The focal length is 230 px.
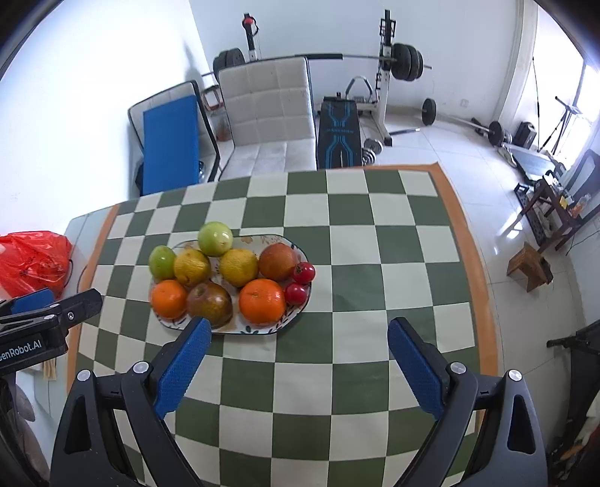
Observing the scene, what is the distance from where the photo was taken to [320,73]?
4.974 ft

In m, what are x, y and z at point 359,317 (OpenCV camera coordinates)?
(0.087, 0.090, 0.313)

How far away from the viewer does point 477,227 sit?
1.145 meters

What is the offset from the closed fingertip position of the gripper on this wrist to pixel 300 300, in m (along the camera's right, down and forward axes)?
(0.002, 0.023, 0.167)

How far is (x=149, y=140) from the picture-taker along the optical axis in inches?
31.46

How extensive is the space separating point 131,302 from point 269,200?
340 mm

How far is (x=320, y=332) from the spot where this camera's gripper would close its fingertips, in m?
0.196

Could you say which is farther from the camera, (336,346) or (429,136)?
(429,136)

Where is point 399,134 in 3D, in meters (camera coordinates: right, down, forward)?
(0.867, -1.022, 1.638)

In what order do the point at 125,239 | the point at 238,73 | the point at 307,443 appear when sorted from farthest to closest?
the point at 238,73 → the point at 125,239 → the point at 307,443

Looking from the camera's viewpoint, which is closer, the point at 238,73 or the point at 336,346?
the point at 336,346

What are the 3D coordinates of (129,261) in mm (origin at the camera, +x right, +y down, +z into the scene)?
(-365, 15, 404)

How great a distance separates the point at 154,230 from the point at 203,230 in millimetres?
208

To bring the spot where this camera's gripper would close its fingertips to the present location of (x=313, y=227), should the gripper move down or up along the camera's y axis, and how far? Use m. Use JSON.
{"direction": "up", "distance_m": 0.081}

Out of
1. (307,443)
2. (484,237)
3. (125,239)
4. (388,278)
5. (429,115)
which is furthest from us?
(429,115)

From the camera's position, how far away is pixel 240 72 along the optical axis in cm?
72.3

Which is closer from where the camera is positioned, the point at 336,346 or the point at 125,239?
the point at 336,346

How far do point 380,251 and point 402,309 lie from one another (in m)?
0.100

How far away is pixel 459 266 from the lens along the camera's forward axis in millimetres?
327

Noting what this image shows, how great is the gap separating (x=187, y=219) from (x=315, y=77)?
1.866m

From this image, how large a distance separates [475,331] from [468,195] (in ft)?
4.790

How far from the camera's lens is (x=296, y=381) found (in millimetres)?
279

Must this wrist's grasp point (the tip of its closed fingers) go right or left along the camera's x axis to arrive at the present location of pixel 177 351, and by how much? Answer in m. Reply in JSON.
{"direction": "left", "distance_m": 0.051}

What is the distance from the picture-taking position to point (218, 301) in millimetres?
286

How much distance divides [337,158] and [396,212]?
1.074m

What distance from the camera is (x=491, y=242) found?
3.559ft

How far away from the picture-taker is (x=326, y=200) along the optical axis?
0.417m
